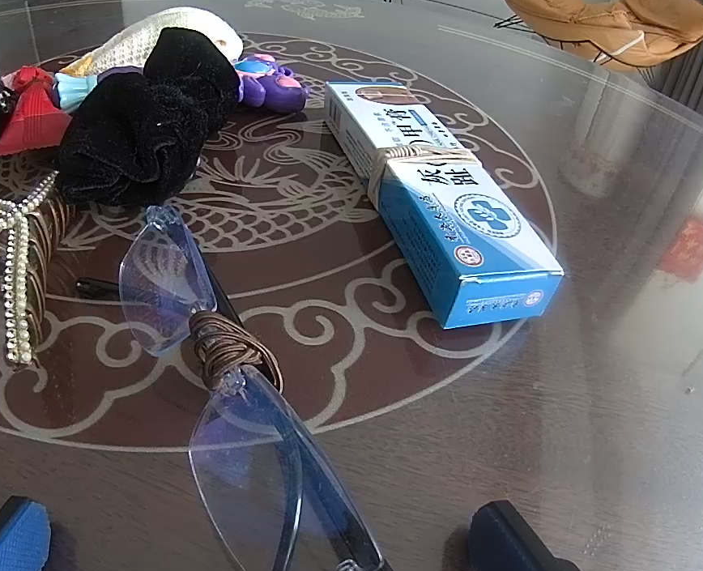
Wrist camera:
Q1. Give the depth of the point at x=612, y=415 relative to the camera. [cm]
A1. The camera is 14.5 cm from the point at x=612, y=415.

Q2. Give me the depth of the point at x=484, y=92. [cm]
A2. 31.4 cm, roughly.

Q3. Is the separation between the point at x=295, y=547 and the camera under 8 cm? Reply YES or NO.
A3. NO

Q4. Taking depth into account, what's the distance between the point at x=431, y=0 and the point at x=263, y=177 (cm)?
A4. Straight line: 265.3 cm.

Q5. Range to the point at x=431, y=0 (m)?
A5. 2.342 m, roughly.

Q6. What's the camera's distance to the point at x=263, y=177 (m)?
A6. Maybe 0.202 m.

